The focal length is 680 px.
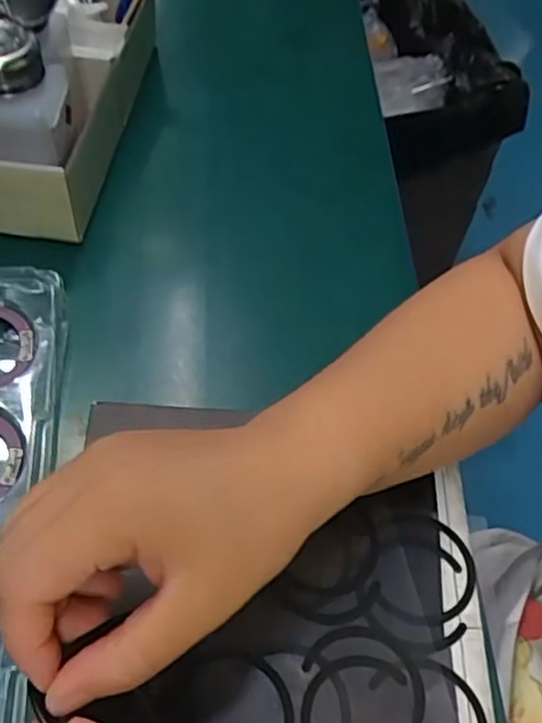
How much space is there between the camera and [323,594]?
308mm

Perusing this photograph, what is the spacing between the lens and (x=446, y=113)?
0.837 m

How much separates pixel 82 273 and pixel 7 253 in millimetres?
49

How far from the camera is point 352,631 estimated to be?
30.1 centimetres

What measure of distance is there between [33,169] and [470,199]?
2.348ft

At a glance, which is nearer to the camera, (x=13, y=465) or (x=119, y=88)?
(x=13, y=465)

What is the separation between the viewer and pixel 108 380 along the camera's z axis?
0.365 metres

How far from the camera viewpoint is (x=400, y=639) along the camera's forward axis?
11.87 inches

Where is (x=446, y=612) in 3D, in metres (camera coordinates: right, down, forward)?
(0.080, 0.115, 0.310)

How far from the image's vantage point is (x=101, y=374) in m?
0.365

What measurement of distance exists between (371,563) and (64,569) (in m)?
0.172

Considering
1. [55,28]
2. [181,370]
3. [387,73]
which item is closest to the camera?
[181,370]

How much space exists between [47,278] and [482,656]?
0.297m

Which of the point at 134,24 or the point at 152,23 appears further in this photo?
the point at 152,23

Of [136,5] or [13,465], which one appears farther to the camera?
[136,5]

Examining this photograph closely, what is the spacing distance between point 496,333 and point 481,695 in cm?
16.2

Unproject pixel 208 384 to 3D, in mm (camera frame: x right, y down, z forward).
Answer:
(-35, 13, 375)

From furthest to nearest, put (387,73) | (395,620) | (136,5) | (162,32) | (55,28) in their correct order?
(387,73) > (162,32) > (136,5) > (55,28) > (395,620)

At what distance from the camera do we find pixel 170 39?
0.549 metres

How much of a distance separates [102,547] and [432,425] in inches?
6.13

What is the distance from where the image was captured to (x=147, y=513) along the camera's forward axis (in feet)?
0.638

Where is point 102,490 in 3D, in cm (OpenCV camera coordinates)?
(-5.1, 3.9, 20.0)

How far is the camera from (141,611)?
0.666 feet
